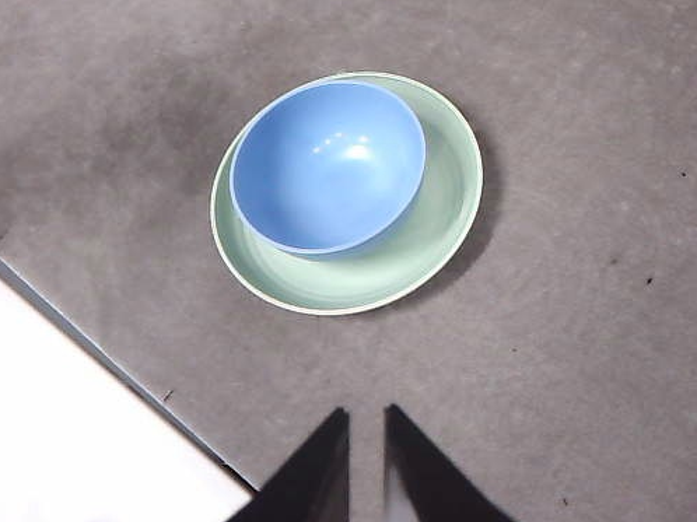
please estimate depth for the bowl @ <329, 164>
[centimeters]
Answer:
47.2 centimeters
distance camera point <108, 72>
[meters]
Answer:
0.593 meters
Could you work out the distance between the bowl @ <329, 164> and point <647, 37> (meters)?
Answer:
0.258 meters
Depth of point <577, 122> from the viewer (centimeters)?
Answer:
45.9 centimeters
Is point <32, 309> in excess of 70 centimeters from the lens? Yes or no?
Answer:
no
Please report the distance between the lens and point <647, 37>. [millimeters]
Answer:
476 millimeters
